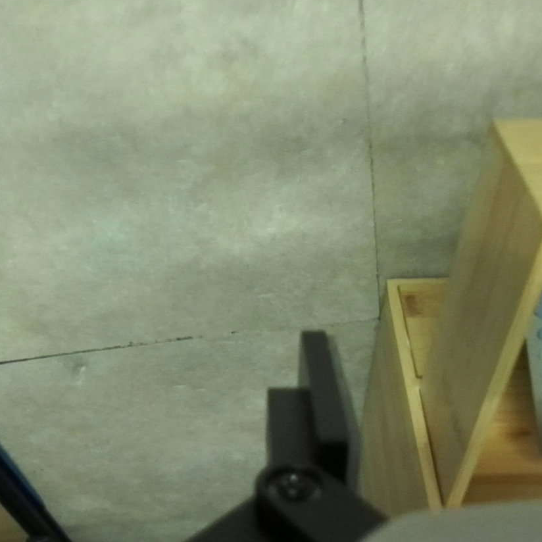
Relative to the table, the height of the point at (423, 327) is 5 cm.
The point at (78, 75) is 0 cm above the table.
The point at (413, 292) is 2 cm above the table.
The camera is 31 cm above the table.
